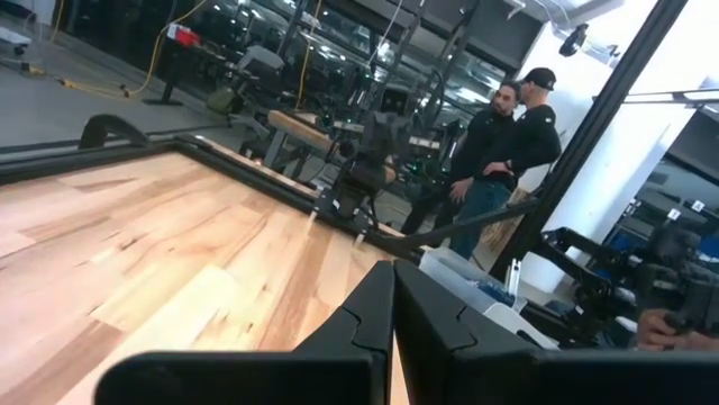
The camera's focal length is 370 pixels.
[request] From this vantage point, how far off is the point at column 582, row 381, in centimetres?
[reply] approximately 3.6 cm
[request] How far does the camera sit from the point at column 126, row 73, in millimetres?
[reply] approximately 4475 mm
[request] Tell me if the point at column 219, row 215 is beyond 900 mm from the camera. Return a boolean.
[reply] false
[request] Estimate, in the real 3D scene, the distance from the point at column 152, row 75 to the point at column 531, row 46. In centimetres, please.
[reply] approximately 472.2 cm
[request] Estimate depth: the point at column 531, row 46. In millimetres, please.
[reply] approximately 4466 mm
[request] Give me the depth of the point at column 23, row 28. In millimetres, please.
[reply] approximately 3957 mm
